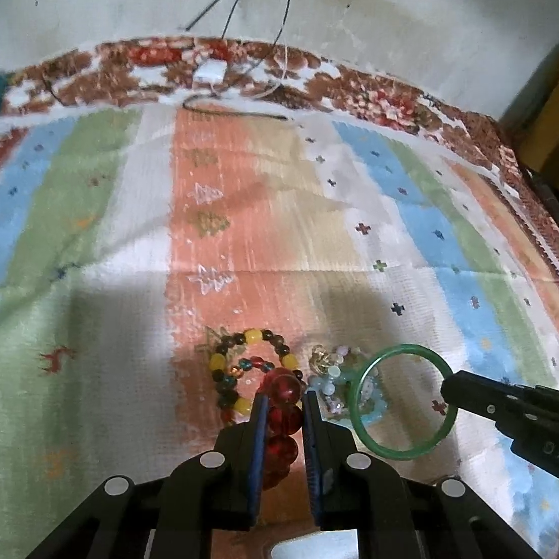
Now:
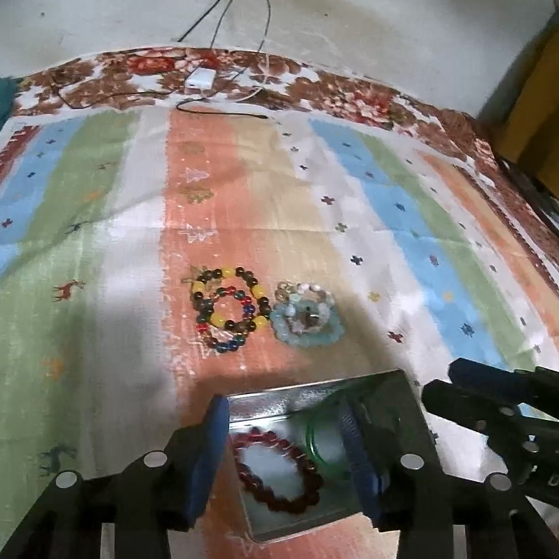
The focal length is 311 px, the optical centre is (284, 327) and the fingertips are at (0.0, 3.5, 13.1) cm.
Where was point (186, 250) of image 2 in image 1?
[199, 305]
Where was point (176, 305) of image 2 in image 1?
[191, 383]
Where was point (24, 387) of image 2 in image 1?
[22, 485]
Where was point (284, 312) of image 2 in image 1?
[321, 389]
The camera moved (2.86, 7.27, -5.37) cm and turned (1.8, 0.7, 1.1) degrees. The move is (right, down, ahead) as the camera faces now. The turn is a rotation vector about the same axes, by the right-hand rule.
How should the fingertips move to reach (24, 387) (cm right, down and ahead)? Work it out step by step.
In image 1: (22, 485)
Lens distortion: too large to triangulate
Depth ≈ 19.0 cm
Right of the camera ≈ -22.0 cm
Down from the camera ≈ 5.1 cm
From the fingertips = (right, down, depth) − fingertips = (-22.0, 5.1, 19.0) − (0.0, 3.5, 13.1) = (-22.0, 1.6, 5.9) cm
Would closing now pinch that exact spot? no
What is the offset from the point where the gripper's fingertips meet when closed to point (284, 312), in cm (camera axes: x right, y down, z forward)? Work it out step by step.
In image 1: (321, 389)
Lens distortion: small
Without the rotation = (321, 389) rotated by (-1.8, -0.7, -1.1) degrees = (319, 398)
Disparity in y = 398 − 312 = 86 px
Pixels from centre = 398 − 327 = 71 px
Depth = (focal length × move down − pixels from centre × move ahead) ÷ disparity = (311 × 7.27 − 71 × (-5.37)) ÷ 86 = (2260.97 − (-381.27)) ÷ 86 = 2642.24 ÷ 86 = 30.7 cm
Right of the camera = (x − centre x) × depth ÷ focal length = (284 − 284) × 30.7 ÷ 311 = 0.0 cm
Down from the camera = (y − centre y) × depth ÷ focal length = (312 − 327) × 30.7 ÷ 311 = -1.5 cm
From the fingertips = (right, down, depth) − fingertips = (0.0, -1.5, 30.7) − (0.0, 3.5, 13.1) = (0.0, -5.0, 17.6) cm
Would closing now pinch that exact spot? no
